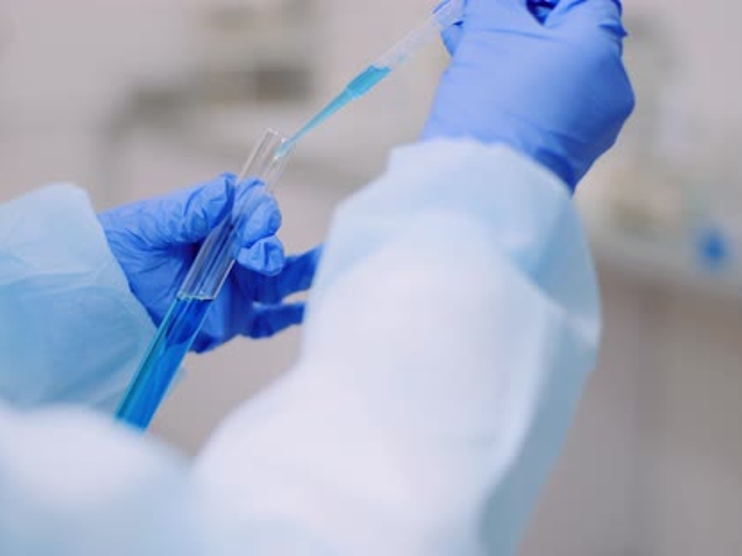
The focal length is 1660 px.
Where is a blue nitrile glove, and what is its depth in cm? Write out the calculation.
Position in the image: (177, 245)
Edges: (100, 214), (302, 303)
Span in the image = sqrt((302 - 100)**2 + (303 - 214)**2) = 221 px
Actual span ~ 11.0 cm
Distance = focal length * actual span / span in the image = 1660 * 11.0 / 221 = 82.6 cm
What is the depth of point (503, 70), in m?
0.691
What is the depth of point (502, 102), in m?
0.680
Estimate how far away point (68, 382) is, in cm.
77.0
